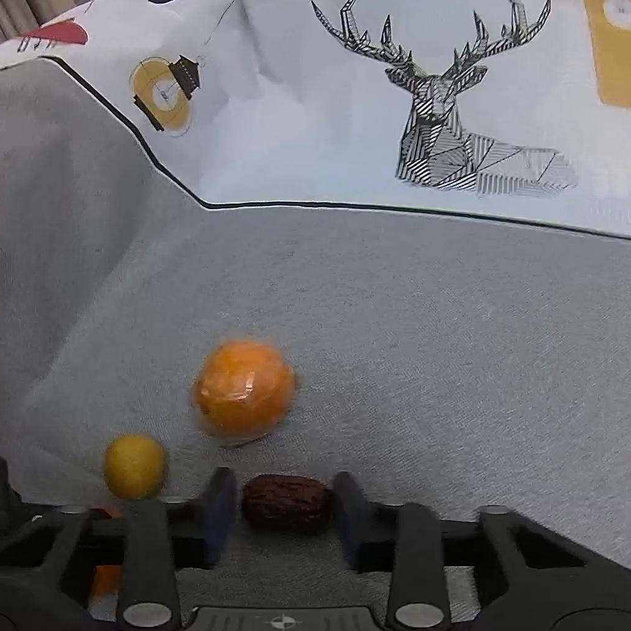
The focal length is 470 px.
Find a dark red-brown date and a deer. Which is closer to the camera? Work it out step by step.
Dark red-brown date: pixel (286, 503), depth ≈ 15.8 cm
Deer: pixel (443, 90), depth ≈ 28.4 cm
Depths: 15.8 < 28.4
Closer: dark red-brown date
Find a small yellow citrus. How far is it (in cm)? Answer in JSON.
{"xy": [135, 464], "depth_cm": 17.7}
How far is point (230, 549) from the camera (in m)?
0.168
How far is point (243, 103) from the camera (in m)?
0.355
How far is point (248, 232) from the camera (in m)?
0.288
